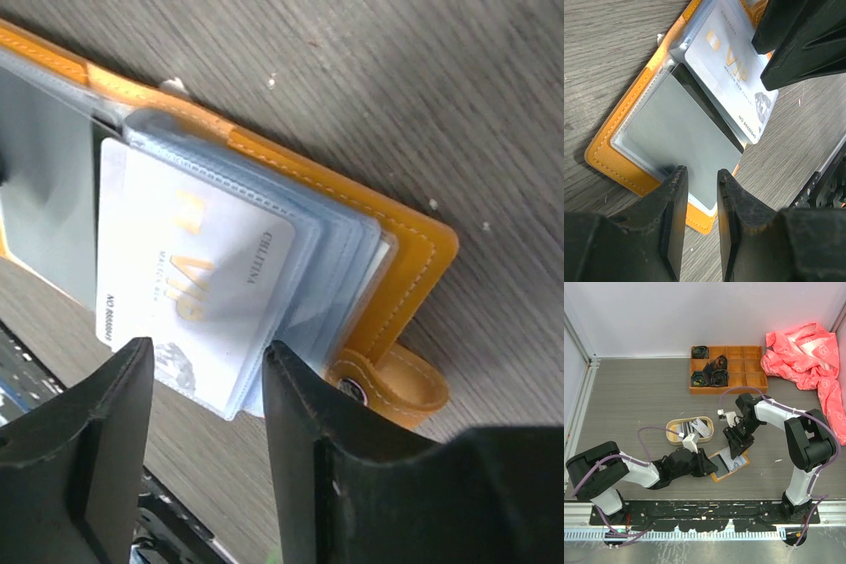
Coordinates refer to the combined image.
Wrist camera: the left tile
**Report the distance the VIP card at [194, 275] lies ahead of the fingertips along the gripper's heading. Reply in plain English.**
Projected onto the approach axis, the distance from the fingertips to the VIP card at [194, 275] comes to 1.1 cm.

